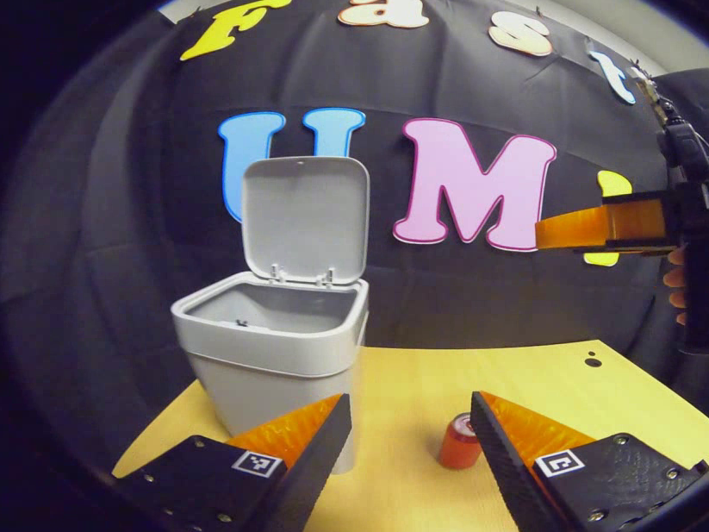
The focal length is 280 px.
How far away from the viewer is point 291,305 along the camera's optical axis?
1.424ft

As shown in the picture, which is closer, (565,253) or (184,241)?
(565,253)

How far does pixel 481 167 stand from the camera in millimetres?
512

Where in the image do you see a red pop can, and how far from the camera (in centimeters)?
(458, 443), 28.3 centimeters

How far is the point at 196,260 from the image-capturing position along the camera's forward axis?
64.9 cm

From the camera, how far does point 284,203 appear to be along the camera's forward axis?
39.0cm

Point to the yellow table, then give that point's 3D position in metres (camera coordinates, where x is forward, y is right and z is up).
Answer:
[547, 386], at (0.476, 0.443, -0.331)

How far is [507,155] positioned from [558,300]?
46.0cm

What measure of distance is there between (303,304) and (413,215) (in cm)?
30.9

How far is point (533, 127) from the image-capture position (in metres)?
0.468

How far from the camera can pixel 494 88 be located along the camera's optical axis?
45.8 cm

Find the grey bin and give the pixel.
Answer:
(269,347)

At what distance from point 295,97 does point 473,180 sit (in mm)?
458

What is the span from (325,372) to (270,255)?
241 millimetres

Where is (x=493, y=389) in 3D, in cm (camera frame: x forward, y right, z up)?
(51.0, 30.3, -32.2)

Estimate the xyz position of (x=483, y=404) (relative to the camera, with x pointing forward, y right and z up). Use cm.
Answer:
(11.3, 6.3, -8.2)

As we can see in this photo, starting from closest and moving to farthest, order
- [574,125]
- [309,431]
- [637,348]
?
[309,431] → [574,125] → [637,348]

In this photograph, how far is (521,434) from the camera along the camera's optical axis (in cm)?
7.8

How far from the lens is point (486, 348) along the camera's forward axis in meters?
0.686

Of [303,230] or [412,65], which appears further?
[412,65]
